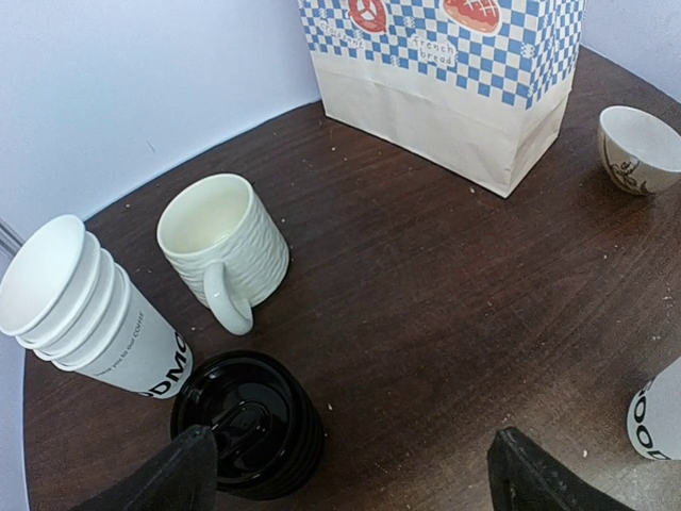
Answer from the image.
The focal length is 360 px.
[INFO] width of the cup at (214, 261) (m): 0.090
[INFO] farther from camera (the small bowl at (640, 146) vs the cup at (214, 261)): small bowl
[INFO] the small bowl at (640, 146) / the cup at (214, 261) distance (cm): 47.4
